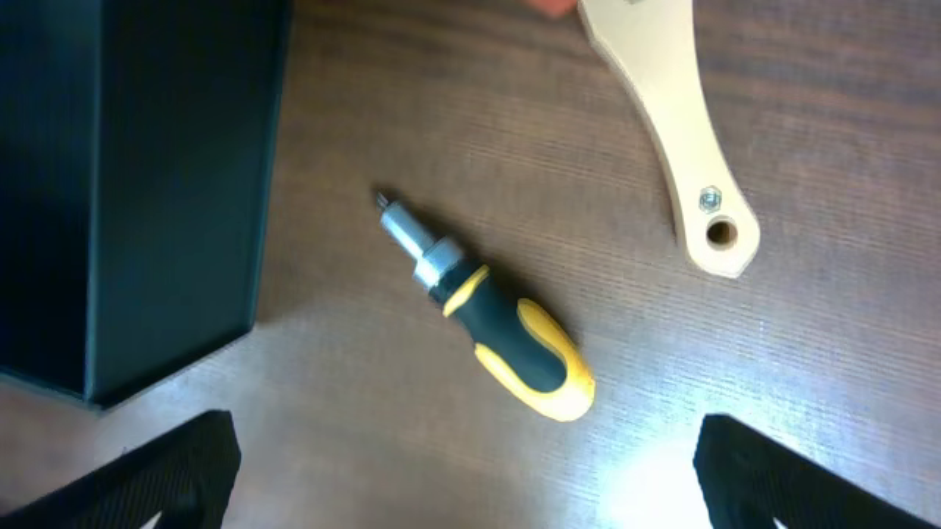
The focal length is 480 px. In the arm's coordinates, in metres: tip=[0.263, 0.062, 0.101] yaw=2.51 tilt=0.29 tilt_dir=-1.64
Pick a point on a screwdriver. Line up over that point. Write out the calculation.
Screwdriver: at (524, 347)
Where the gripper would land: (504, 314)
Error right in the image ≈ 0.008 m
Error up in the image ≈ -0.010 m
Image right, in the arm's axes = (cos(yaw), sin(yaw)) = (cos(2.51), sin(2.51)) = (-0.807, 0.590)
Image up, in the arm's axes = (-sin(yaw), cos(yaw)) = (-0.590, -0.807)
Move = error right × image right + error up × image up = 0.008 × (-0.807, 0.590) + (-0.010) × (-0.590, -0.807) = (-0.001, 0.013) m
Goal = tip + move = (0.263, 0.062) + (-0.001, 0.013) = (0.262, 0.075) m
Distance to move = √((-0.001)² + 0.013²) = 0.013 m
Already lined up (within 0.02 m)? 0.013 < 0.02, so yes
